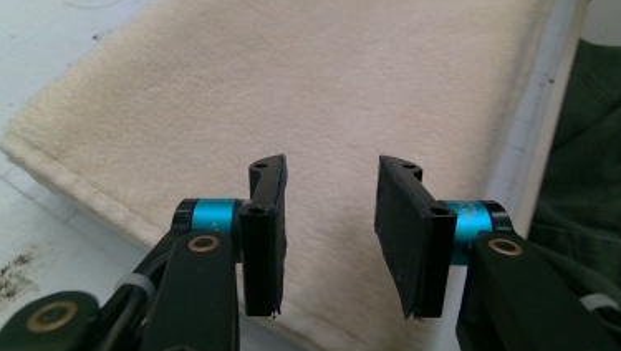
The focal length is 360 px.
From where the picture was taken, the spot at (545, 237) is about 23.9 centimeters away.
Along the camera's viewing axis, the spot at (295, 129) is 18.2 centimeters out.
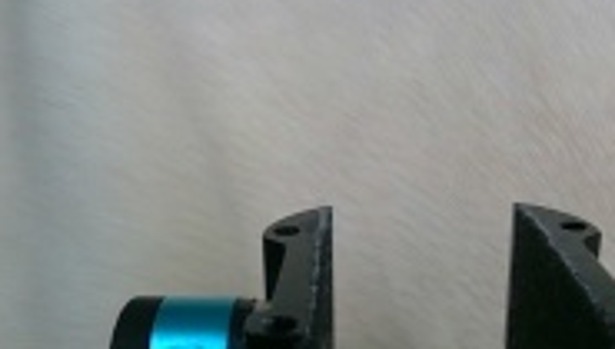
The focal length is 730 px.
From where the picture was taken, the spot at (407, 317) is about 15.7 centimeters away.
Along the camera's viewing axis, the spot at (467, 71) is 18.5 centimeters out.
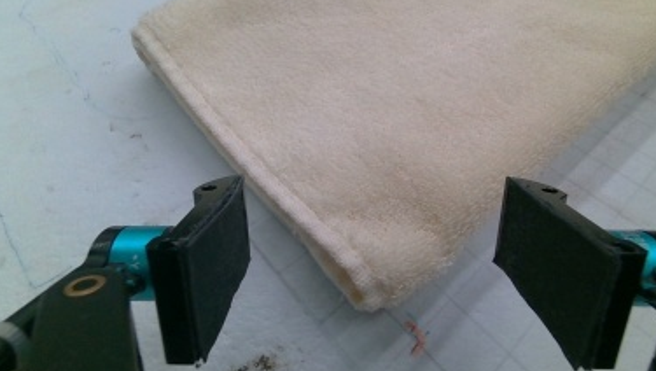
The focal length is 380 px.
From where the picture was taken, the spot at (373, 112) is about 15.4 centimeters away.
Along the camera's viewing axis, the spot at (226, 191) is 9.2 centimeters out.
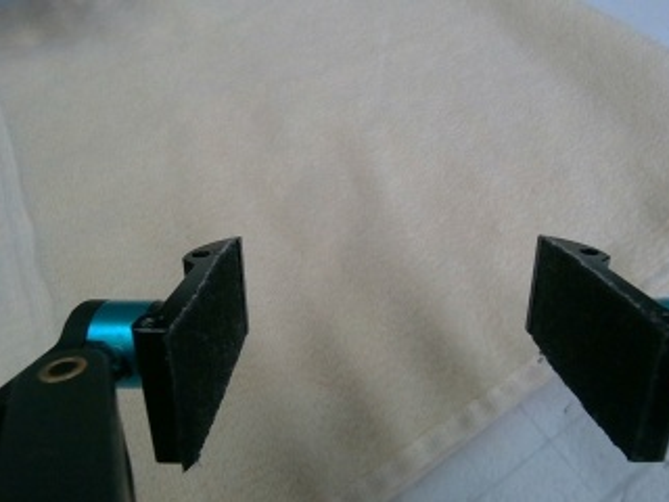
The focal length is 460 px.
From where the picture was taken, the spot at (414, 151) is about 20.3 centimeters away.
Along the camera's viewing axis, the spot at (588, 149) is 19.8 centimeters out.
